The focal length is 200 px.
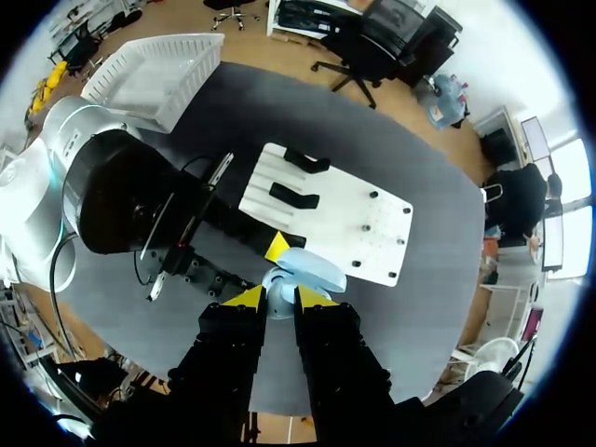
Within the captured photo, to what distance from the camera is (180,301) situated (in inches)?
10.19

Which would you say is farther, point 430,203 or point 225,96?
point 430,203

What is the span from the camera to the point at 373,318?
295 mm

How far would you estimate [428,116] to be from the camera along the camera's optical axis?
4.532 feet

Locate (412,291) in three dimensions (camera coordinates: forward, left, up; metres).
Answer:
(0.313, -0.247, -0.148)

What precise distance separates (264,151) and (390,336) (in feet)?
1.36

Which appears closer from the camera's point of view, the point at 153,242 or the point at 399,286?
the point at 153,242

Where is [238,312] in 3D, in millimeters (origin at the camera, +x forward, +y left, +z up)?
(80, 22, -43)

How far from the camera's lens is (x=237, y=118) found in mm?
313

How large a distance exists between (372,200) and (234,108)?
29.9 centimetres

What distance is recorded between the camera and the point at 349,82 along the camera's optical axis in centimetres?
127.2

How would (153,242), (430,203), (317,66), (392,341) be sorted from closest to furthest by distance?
(153,242) → (392,341) → (430,203) → (317,66)

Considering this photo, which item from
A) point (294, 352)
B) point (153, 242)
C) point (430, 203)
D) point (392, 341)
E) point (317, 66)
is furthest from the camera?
point (317, 66)

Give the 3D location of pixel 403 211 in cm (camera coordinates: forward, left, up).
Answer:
(32.4, -21.8, 1.0)

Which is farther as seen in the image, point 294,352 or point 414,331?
point 414,331

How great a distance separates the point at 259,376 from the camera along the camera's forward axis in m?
0.26

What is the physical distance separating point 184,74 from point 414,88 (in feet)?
6.88

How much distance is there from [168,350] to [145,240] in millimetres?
277

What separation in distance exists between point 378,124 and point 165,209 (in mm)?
414

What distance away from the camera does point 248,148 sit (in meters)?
0.31

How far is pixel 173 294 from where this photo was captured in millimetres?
259

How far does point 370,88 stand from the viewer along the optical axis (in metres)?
1.30

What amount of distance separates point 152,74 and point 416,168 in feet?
2.19
